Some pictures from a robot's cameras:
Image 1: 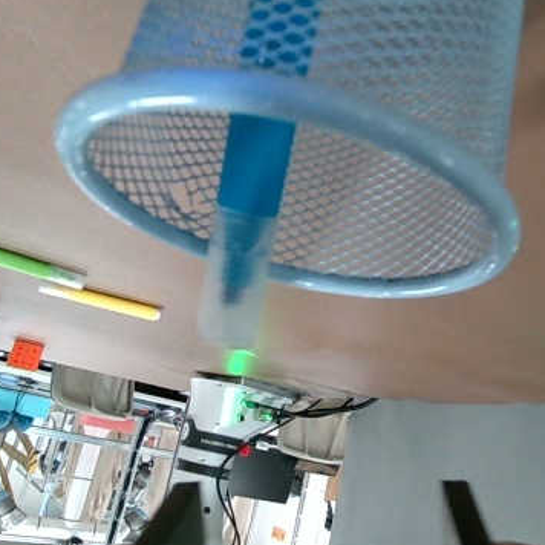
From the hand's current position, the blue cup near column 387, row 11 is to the right.
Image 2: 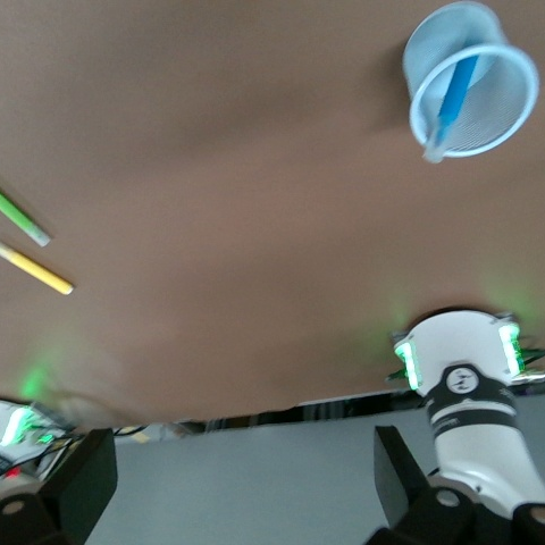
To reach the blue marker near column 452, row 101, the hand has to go right.
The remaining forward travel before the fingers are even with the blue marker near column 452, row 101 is 8 inches.
